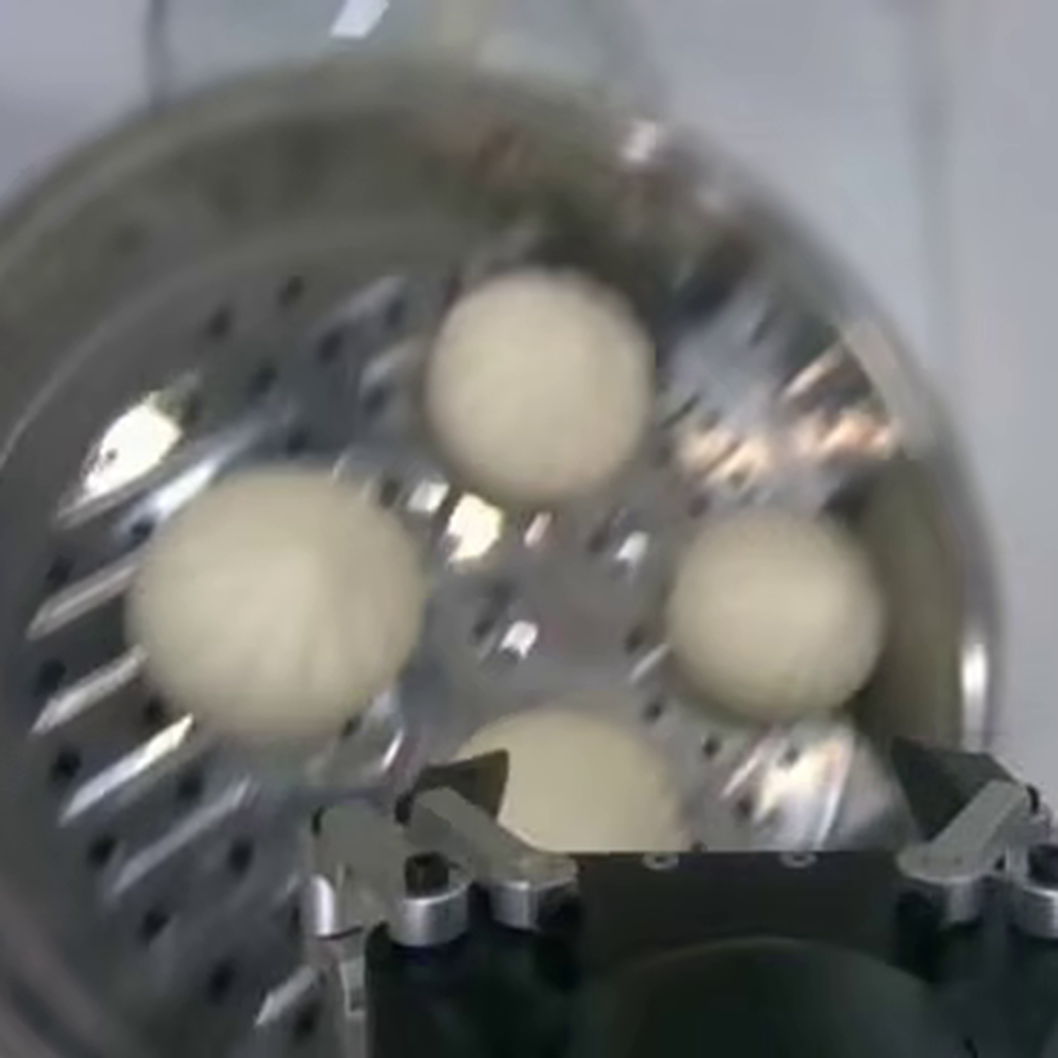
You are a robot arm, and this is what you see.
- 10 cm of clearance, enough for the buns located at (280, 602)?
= Yes
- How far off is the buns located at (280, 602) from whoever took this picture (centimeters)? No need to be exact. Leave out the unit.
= 23
